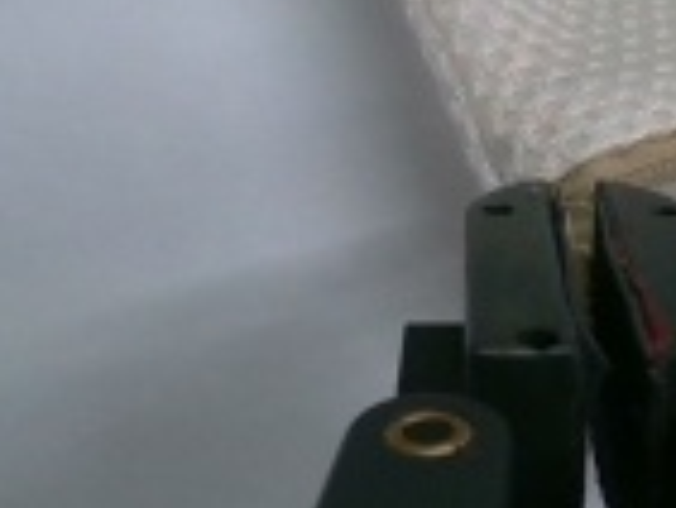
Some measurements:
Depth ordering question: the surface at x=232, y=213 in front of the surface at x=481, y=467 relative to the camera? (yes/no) No.
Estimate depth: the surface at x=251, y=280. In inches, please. About 5.0 inches.
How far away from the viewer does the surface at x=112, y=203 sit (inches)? About 5.0 inches.
